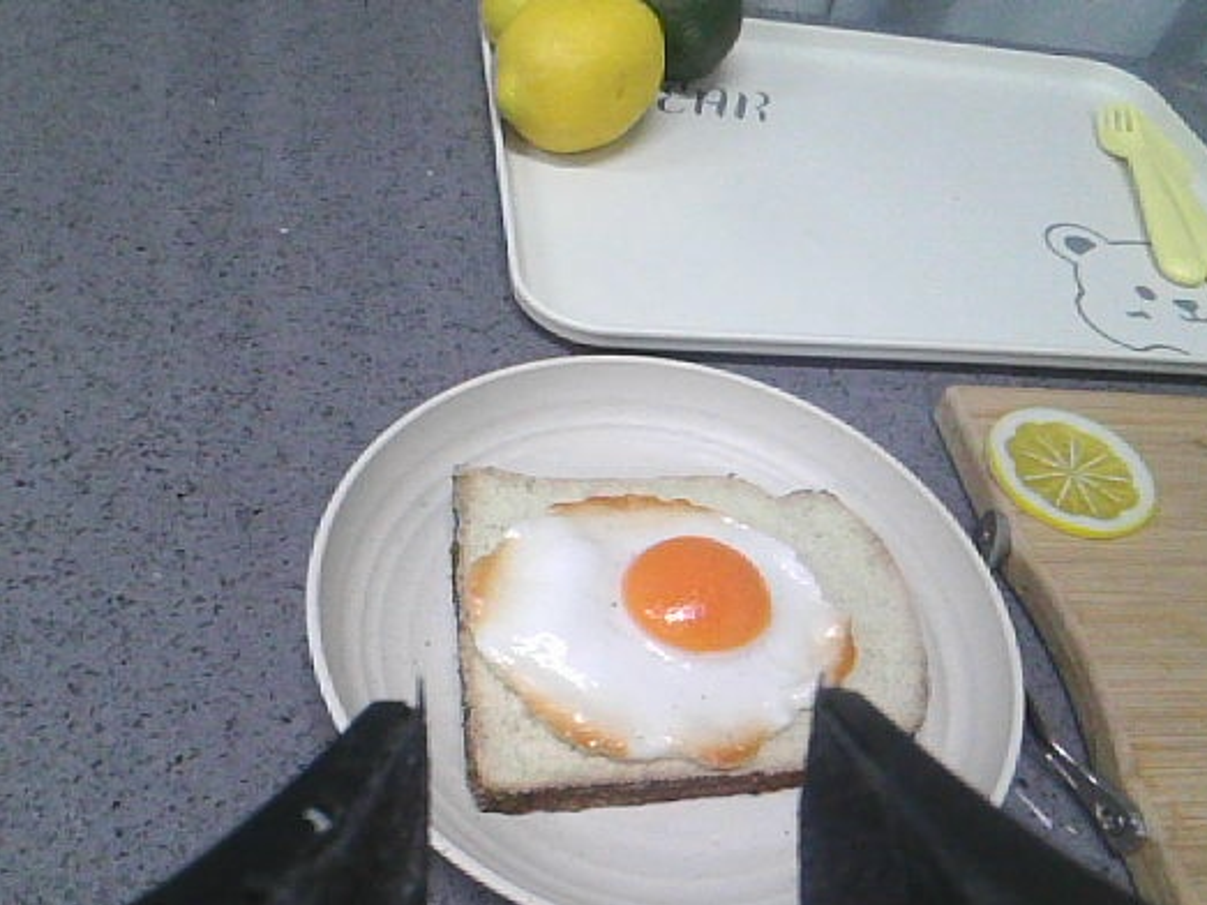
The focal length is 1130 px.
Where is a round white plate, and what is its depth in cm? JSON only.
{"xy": [688, 876], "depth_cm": 28.8}
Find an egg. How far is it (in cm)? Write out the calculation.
Position in the image: (668, 633)
Edges: (554, 507), (760, 744)
Apparent size = √((760 - 554)² + (744 - 507)²) = 314 px
Real size ≈ 9.0 cm
Depth = focal length × real size / apparent size = 1130 × 9.0 / 314 = 32.4 cm
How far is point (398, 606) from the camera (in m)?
0.324
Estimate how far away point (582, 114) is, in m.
0.477
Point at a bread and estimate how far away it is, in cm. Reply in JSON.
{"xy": [525, 767], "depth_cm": 28.4}
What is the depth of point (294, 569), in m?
0.333
